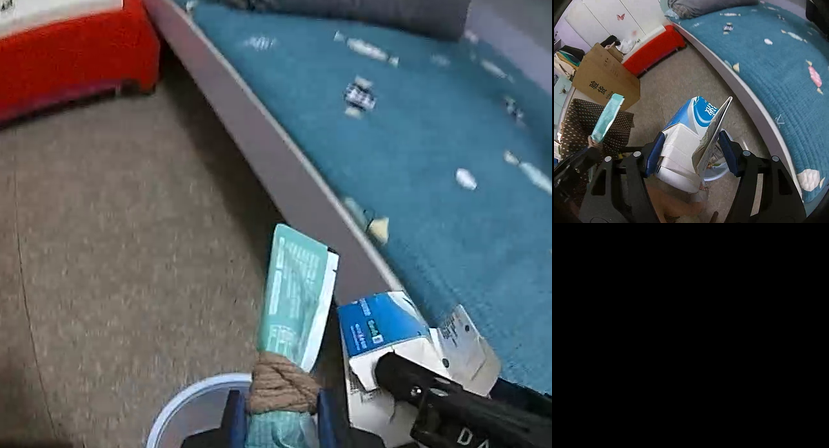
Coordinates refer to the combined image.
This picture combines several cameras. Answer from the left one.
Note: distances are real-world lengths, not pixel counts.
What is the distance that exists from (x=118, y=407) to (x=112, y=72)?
102.4cm

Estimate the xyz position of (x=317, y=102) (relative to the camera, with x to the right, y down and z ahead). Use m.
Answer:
(0.070, -0.213, 0.664)

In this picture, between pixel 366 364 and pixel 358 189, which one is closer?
pixel 366 364

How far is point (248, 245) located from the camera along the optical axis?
96.7cm

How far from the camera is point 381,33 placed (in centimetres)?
102.4

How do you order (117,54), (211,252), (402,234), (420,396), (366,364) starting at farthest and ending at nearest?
(117,54)
(211,252)
(402,234)
(366,364)
(420,396)

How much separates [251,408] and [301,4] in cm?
103.6

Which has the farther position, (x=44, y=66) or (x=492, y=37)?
(x=492, y=37)

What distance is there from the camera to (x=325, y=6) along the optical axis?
37.45 inches

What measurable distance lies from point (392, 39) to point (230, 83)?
547 millimetres

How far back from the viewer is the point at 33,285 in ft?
2.562

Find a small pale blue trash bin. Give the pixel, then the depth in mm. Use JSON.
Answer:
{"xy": [173, 427], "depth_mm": 452}

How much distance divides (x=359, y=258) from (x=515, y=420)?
407 millimetres

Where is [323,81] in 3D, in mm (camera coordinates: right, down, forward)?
(90, -277, 726)

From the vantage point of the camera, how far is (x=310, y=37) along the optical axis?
2.840ft

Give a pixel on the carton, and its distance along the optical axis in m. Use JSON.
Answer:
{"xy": [405, 343], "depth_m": 0.197}

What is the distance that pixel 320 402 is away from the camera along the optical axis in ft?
0.351

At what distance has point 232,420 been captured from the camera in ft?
0.319

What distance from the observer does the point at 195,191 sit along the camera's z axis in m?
1.052

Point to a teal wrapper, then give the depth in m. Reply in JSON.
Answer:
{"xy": [292, 298], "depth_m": 0.148}
